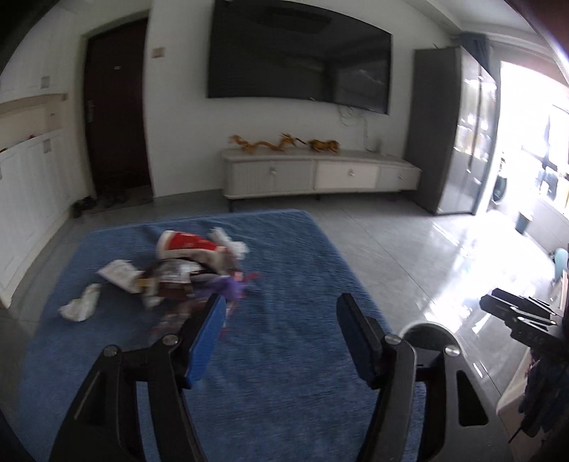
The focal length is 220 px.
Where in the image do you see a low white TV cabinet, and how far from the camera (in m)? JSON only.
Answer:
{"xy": [320, 178], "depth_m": 1.561}

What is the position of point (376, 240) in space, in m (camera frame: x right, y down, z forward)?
(0.619, 0.008, 1.322)

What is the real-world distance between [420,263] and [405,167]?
1037mm

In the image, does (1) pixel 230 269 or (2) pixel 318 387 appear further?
(1) pixel 230 269

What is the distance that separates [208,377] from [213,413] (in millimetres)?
46

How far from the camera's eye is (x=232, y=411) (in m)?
0.173

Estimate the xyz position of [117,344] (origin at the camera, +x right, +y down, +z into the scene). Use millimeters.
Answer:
(-225, 144, 211)

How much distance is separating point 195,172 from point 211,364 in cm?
158.8

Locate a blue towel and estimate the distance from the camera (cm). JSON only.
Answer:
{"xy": [285, 355], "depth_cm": 23.6}

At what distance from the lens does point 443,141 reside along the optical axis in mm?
1420

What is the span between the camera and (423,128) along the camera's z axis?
5.285 ft

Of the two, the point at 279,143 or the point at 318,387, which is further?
the point at 279,143

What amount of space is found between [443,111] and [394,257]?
1506 mm

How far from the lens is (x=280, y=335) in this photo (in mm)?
261

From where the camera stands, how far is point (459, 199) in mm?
1723

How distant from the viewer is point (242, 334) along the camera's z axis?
0.850ft

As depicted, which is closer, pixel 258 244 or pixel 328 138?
pixel 258 244

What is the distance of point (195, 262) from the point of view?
32.5 cm

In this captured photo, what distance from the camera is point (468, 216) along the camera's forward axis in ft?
6.281
